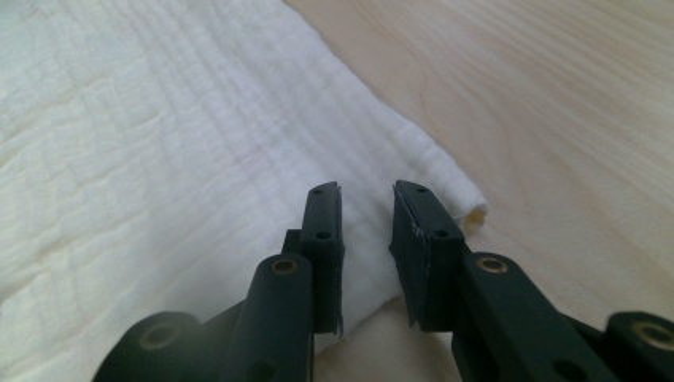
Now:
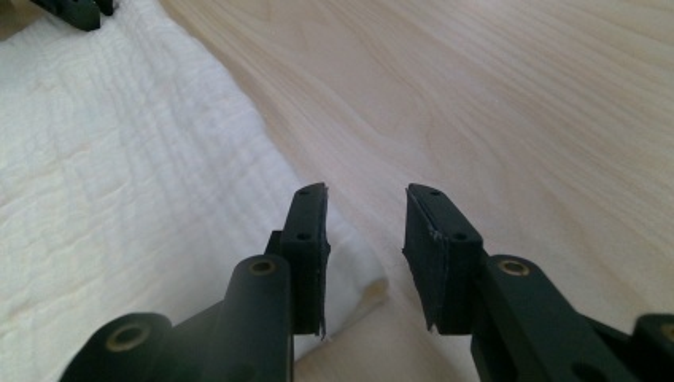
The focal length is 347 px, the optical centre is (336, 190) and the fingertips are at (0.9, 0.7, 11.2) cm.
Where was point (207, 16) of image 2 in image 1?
out of view
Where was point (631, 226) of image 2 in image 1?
[641, 188]
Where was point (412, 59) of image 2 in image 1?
[401, 15]
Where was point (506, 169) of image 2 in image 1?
[507, 130]
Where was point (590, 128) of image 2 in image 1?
[593, 86]
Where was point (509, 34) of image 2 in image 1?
out of view
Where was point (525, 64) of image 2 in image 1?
[523, 21]
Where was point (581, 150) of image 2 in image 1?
[584, 110]
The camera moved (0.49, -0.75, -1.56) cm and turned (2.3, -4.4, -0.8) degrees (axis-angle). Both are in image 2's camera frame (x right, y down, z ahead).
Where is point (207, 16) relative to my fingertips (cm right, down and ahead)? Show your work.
Match in image 1: out of view, so can't triangulate
Depth ≈ 21.9 cm
Right of the camera = (x − centre x) × depth / focal length = (207 − 336) × 21.9 / 347 = -8.1 cm
Down from the camera = (y − centre y) × depth / focal length = (16 − 190) × 21.9 / 347 = -11.0 cm
From the fingertips = (right, down, depth) − fingertips = (-8.1, -11.0, 21.9) − (0.9, 0.7, 11.2) = (-9.0, -11.7, 10.7) cm
Between the fingers? no
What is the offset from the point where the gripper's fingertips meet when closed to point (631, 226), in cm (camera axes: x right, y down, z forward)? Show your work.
Match in image 1: (641, 188)
Lens distortion: small
With the camera's turn undone = (641, 188) rotated by (-2.3, 4.4, 0.8) degrees = (692, 207)
Parallax in x = 692 − 631 = 61 px
Pixels from centre = 692 − 336 = 356 px
Depth = (focal length × move right − pixels from centre × move ahead) / parallax = (347 × 0.49 − 356 × (-1.56)) / 61 = (170.03 − (-555.36)) / 61 = 725.39 / 61 = 11.9 cm
Right of the camera ≈ 10.3 cm
Down from the camera ≈ 1.3 cm
From the fingertips = (right, down, depth) − fingertips = (10.3, 1.3, 11.9) − (0.9, 0.7, 11.2) = (9.4, 0.6, 0.7) cm
Between the fingers? no
